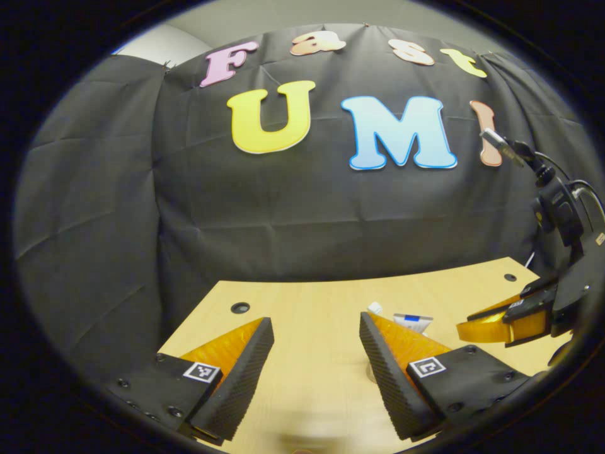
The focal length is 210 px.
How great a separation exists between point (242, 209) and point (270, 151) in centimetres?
28.8

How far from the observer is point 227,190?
783mm

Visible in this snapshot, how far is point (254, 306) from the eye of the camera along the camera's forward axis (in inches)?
23.15

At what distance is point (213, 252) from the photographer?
85.1 centimetres

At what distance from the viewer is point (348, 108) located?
0.648m

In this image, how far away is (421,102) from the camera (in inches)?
22.29

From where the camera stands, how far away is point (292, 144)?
0.714 meters

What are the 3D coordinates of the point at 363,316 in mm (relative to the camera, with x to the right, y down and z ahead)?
(45, 76, 132)

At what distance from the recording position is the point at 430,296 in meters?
0.503

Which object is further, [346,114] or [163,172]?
[163,172]

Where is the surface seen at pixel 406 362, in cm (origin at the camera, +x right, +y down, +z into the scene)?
(5.0, 7.7, 6.7)

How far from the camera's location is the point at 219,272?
86.9 centimetres

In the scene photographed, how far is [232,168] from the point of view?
763 millimetres

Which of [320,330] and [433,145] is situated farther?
[433,145]

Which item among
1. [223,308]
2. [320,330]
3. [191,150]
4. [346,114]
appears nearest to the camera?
[320,330]

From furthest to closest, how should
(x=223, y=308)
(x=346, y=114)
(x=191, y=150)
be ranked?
(x=191, y=150), (x=346, y=114), (x=223, y=308)

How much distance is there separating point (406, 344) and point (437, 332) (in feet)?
1.438

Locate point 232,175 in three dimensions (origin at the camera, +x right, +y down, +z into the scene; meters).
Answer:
(-0.289, -0.240, 0.768)

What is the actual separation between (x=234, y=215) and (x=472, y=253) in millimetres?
1065

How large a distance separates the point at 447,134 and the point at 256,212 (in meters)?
0.875

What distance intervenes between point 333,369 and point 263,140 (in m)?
0.866

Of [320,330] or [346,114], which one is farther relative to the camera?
[346,114]

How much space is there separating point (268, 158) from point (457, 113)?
874 mm
